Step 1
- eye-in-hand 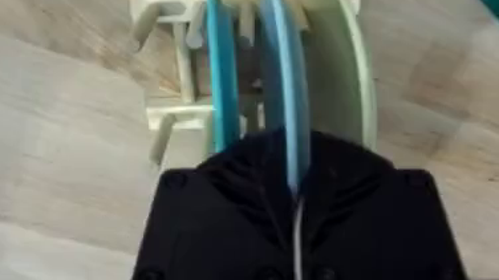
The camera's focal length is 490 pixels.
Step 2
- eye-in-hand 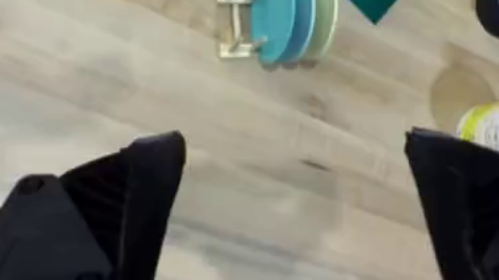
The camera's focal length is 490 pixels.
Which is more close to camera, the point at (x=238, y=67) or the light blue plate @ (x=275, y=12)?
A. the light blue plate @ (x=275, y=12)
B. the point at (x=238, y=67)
A.
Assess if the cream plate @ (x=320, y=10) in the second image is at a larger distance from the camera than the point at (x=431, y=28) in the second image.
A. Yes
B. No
B.
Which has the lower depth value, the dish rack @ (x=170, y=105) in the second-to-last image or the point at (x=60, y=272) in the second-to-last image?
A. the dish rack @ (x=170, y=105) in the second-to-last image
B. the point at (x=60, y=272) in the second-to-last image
A.
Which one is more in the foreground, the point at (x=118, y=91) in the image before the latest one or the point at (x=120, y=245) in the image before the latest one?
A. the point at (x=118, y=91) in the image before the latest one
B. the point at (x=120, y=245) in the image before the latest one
A.
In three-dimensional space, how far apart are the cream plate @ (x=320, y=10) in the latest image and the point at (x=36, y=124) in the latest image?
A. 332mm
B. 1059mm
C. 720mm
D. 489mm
A.
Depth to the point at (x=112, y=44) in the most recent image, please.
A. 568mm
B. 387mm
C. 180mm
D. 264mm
A.
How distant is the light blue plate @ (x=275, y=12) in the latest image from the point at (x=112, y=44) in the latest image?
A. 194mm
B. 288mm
A.
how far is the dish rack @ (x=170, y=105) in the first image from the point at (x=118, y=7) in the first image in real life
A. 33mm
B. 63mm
B.
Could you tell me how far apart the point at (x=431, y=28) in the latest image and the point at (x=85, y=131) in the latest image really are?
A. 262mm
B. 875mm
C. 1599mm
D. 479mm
D.
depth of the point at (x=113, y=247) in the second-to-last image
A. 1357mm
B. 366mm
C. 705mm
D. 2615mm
B.
